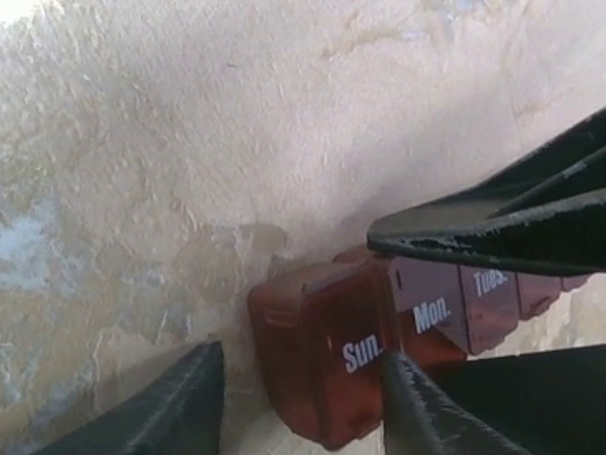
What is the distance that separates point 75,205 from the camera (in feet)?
0.435

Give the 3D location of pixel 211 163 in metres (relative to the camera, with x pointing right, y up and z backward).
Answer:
(-0.021, 0.015, -0.153)

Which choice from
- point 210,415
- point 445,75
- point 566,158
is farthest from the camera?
point 445,75

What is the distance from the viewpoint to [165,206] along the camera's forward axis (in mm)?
145

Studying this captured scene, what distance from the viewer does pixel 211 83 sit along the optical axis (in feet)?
0.502

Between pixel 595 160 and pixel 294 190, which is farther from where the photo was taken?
pixel 294 190

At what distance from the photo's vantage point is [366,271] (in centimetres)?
15.3

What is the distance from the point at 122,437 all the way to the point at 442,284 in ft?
0.334

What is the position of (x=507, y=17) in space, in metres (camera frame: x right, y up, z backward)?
(0.074, 0.075, -0.232)

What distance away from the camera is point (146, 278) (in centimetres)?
14.3

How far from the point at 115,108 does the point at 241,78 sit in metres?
0.034

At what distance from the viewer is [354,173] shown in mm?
183

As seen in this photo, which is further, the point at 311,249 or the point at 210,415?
the point at 311,249

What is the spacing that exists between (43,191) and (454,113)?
0.441 feet

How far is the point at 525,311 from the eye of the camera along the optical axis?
7.82 inches

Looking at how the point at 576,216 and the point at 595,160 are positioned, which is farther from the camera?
the point at 595,160

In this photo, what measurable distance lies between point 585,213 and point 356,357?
0.065m

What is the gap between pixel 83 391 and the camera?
133mm

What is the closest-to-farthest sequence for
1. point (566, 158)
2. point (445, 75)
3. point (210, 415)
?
point (210, 415) < point (566, 158) < point (445, 75)

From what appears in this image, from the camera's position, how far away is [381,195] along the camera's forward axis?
0.190 m

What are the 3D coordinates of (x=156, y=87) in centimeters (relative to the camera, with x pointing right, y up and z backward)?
(-3.2, 3.0, -14.4)

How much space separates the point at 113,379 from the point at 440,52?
141mm
